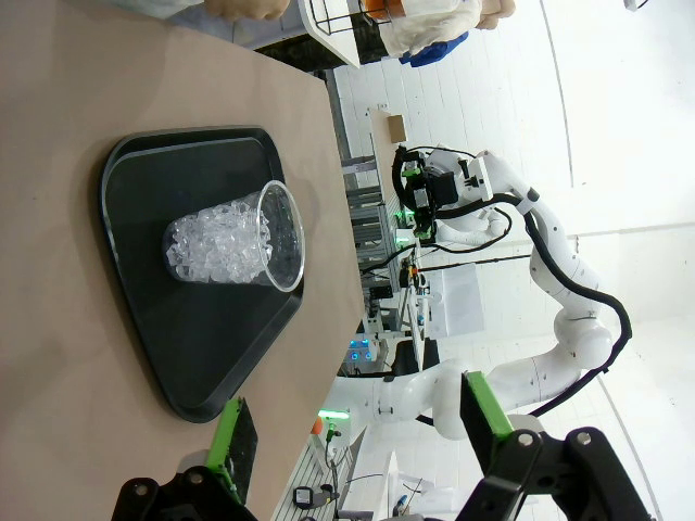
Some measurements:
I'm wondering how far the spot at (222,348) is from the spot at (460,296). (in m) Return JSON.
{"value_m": 2.399}
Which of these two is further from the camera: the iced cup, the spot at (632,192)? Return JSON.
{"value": "spot at (632,192)"}
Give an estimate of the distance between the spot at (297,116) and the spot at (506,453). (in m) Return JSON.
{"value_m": 0.676}
